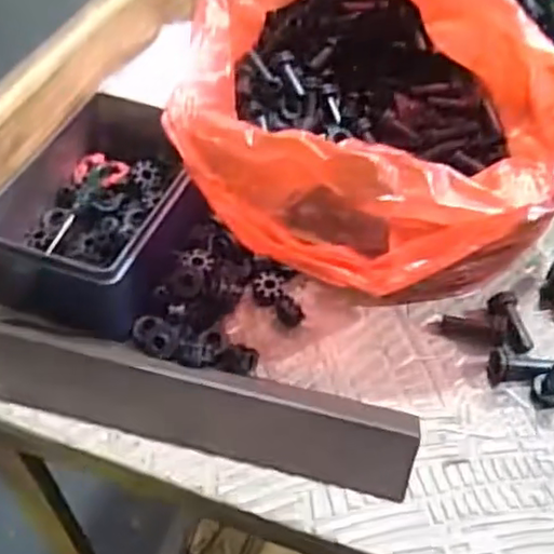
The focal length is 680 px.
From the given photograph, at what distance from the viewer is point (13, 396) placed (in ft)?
1.21

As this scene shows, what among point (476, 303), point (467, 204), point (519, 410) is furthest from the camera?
point (476, 303)

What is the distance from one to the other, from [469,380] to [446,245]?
86 millimetres

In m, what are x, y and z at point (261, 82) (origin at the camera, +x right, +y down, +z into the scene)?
(-0.011, -0.143, 0.495)

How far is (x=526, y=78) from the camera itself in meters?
0.41

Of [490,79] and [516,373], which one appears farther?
[490,79]

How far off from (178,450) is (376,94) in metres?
0.34

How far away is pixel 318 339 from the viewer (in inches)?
16.15

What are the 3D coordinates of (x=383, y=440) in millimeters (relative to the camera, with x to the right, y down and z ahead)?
(56, 84, 352)

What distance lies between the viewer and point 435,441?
36.8 centimetres

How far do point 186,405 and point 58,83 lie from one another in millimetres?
217

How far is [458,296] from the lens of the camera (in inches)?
17.20

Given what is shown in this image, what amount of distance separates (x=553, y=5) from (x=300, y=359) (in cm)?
36.9

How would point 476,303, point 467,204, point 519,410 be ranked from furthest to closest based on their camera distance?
point 476,303 > point 519,410 > point 467,204

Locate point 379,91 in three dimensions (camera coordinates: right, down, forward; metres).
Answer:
(0.086, -0.155, 0.559)

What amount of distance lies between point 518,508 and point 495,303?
0.13m

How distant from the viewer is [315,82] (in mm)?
499

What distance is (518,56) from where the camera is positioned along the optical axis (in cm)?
41.1

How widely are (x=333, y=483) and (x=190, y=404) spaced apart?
0.09 m

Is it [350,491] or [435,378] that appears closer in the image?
[350,491]

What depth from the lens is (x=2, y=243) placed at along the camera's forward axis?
377mm

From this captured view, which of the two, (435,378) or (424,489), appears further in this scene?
(435,378)

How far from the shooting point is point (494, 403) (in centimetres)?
38.5
